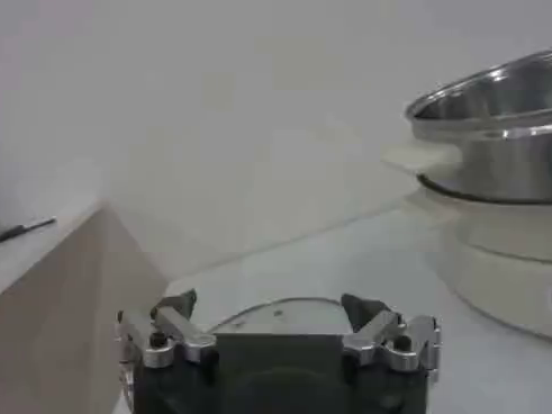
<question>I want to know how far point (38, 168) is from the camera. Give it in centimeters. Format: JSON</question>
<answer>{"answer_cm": 66.7}</answer>
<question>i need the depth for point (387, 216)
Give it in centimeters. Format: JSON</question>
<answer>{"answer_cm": 70.0}</answer>
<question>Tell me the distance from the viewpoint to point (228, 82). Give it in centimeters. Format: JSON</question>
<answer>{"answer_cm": 63.5}</answer>
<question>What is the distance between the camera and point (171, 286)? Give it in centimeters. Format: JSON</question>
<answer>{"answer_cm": 74.9}</answer>
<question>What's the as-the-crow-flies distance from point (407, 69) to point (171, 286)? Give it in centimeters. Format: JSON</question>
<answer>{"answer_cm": 60.0}</answer>
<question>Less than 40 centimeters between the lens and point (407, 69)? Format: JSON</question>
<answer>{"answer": false}</answer>
